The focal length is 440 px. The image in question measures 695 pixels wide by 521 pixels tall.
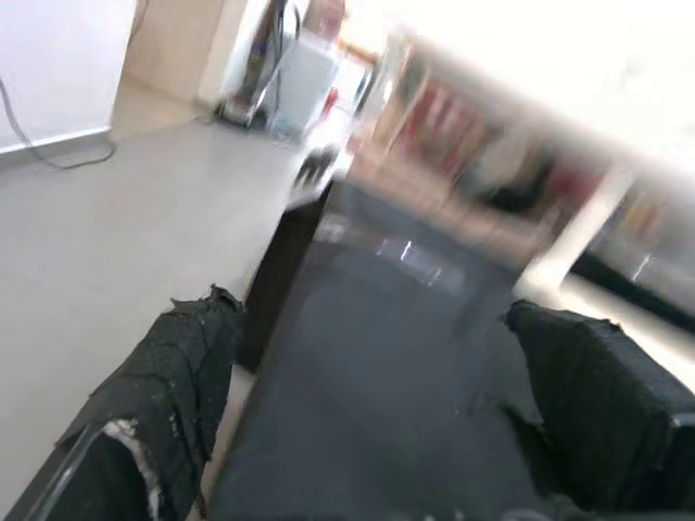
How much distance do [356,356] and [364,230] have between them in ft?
0.793

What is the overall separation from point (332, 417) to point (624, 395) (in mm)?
187

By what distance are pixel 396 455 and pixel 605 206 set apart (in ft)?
1.640

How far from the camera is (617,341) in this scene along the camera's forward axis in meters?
0.076

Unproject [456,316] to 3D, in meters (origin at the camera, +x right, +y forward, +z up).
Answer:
(0.105, 0.429, -0.056)

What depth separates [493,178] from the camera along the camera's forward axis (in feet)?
3.301

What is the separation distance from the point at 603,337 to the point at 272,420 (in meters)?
0.183

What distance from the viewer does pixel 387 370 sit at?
296 millimetres

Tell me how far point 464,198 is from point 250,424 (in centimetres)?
88.7

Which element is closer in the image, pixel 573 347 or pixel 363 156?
pixel 573 347

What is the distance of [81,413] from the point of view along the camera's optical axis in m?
0.061

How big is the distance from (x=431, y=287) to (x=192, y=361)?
1.330ft

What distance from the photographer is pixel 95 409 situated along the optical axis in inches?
2.38

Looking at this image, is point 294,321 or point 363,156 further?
point 363,156

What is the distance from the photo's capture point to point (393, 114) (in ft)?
3.376

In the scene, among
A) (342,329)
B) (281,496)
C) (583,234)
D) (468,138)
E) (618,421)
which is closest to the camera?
(618,421)

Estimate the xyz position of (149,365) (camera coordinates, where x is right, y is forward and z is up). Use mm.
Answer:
(-31, 69, -17)

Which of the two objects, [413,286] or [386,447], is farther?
[413,286]

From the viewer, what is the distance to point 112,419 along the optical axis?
5.8cm

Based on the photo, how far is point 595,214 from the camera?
59.2 cm

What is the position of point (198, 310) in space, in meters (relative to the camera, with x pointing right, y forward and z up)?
(-0.029, 0.085, -0.010)

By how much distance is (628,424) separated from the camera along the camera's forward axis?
67mm

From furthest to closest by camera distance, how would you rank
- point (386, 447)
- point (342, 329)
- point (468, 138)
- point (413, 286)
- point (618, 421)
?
point (468, 138) > point (413, 286) > point (342, 329) > point (386, 447) > point (618, 421)
